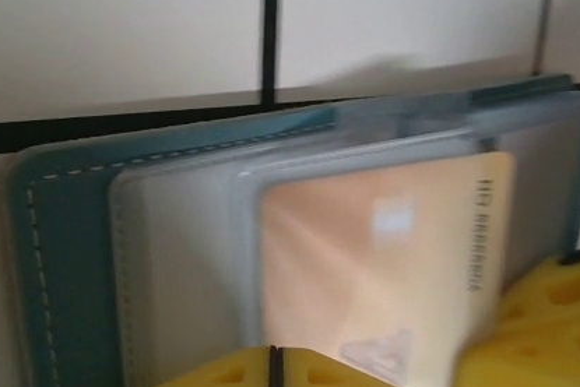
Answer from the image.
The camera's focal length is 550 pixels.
If the two objects switched spots, which would shift right in the camera's view, the yellow-orange credit card @ [382, 256] or the greyish card @ [180, 256]? -> the greyish card
Would panning the wrist camera slightly left bring the yellow-orange credit card @ [382, 256] nearer the image centre? -> no
Of the two upright gridlines in a rule-of-thirds overlay, which one, right or left, is more distant from the greyish card @ [180, 256]? -> right
